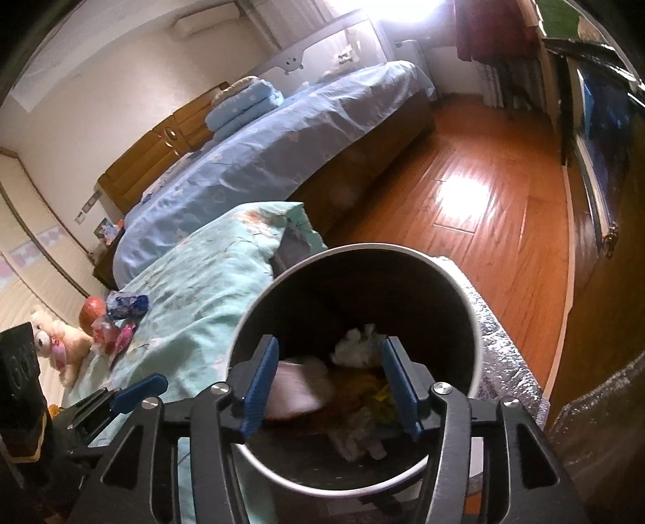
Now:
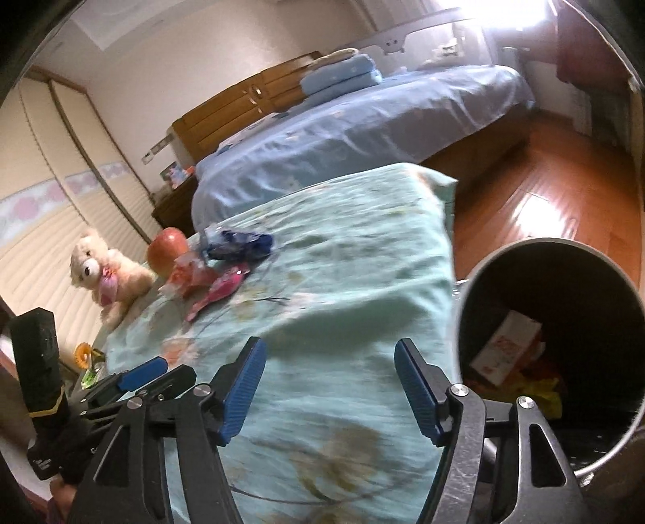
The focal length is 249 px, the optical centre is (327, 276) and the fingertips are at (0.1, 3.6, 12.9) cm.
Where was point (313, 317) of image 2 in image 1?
[150, 356]
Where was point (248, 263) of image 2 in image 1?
[134, 319]
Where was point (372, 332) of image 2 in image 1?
[176, 362]
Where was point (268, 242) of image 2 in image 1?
[145, 301]
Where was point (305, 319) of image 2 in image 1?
[148, 358]
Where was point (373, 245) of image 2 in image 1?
[191, 294]
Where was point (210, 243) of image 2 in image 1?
[111, 308]
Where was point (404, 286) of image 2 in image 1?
[189, 327]
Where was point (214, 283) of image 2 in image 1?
[117, 339]
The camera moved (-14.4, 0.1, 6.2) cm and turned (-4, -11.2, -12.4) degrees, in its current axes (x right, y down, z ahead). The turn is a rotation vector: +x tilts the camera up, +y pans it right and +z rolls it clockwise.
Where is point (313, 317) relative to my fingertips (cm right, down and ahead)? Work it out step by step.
Same point in image 1: (150, 356)
Lens distortion: too large to triangulate
Depth: about 18.3 cm
Right of the camera = (x - centre x) * depth / focal length = (313 - 327) * 18.3 / 249 = -1.0 cm
Down from the camera = (y - centre y) * depth / focal length = (317 - 276) * 18.3 / 249 = 3.0 cm
Offset = (right, down, depth) - fingertips = (-1.0, 3.0, 18.3) - (0.1, 3.6, 12.9) = (-1.1, -0.6, 5.4) cm
Would the fingertips close on that exact spot? no
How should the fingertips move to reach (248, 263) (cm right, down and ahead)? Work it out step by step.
Same point in image 1: (134, 319)
Lens distortion: too large to triangulate
Depth: about 29.6 cm
Right of the camera: about -9.7 cm
Down from the camera: about -1.7 cm
Offset = (right, down, depth) - fingertips = (-9.7, -1.7, 29.6) - (0.1, 3.6, 12.9) = (-9.8, -5.3, 16.7) cm
Would the fingertips close on that exact spot? no
